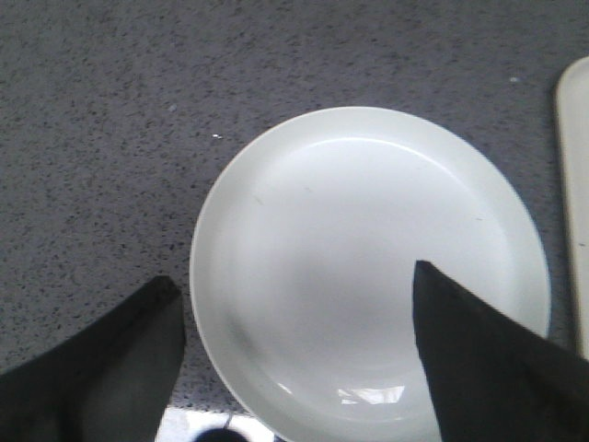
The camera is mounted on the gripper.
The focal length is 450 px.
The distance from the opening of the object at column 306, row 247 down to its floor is 1.7 cm.
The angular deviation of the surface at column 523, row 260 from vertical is 38 degrees.
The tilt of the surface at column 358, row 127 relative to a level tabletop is 45 degrees.
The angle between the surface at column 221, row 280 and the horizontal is 34 degrees.
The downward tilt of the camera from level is 75 degrees.
